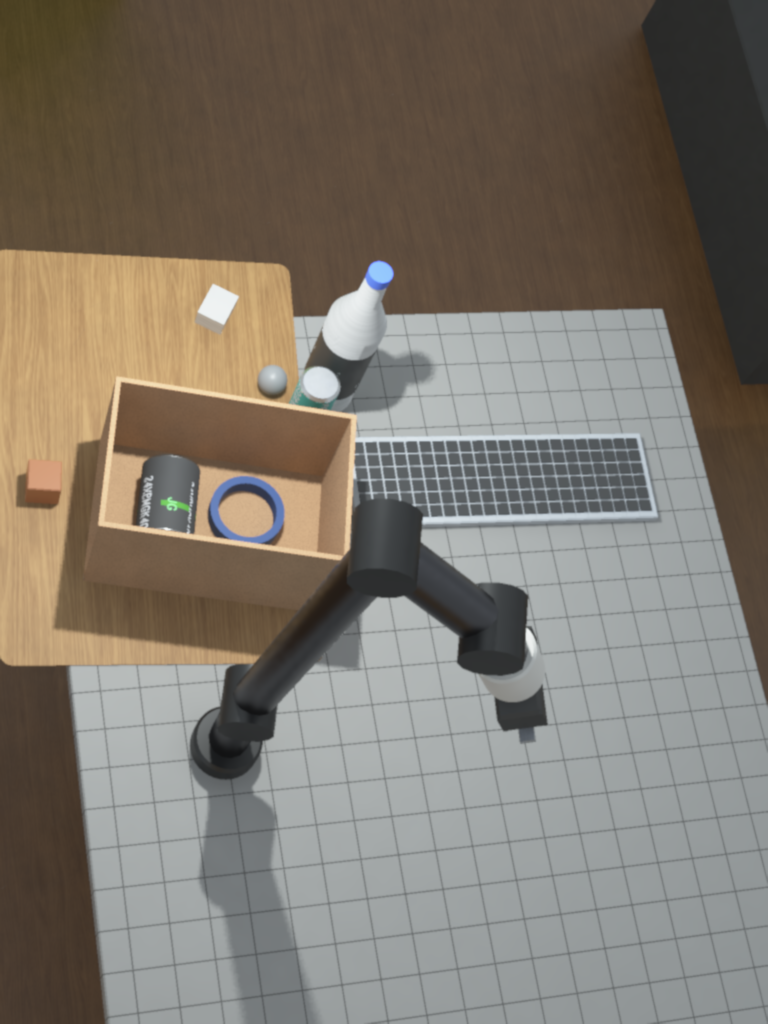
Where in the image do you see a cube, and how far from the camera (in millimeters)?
(43, 481), 2233 millimeters

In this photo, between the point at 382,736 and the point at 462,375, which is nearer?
the point at 382,736

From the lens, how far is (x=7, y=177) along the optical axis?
10.879 ft

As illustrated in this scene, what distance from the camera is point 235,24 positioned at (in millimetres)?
3599

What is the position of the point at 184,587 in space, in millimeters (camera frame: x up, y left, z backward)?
(-94, 249, -2242)

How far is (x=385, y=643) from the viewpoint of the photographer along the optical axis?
2.308 meters

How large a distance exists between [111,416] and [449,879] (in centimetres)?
69.7

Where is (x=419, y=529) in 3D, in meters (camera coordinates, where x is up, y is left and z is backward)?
(-0.016, -0.032, -1.642)

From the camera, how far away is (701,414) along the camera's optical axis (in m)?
3.494

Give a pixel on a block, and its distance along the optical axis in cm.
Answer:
[216,309], 241.6 cm

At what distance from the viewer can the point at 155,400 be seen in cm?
221.2

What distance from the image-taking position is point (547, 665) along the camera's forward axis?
2354 millimetres

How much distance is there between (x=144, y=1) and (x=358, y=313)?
1602 mm

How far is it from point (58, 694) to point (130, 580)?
767 millimetres

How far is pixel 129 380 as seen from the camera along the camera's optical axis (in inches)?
85.68

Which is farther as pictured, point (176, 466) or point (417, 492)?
point (417, 492)

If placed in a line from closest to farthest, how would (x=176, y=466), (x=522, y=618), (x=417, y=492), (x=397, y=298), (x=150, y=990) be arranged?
1. (x=522, y=618)
2. (x=150, y=990)
3. (x=176, y=466)
4. (x=417, y=492)
5. (x=397, y=298)

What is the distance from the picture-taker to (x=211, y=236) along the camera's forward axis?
3376mm

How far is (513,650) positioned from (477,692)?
63.0 centimetres
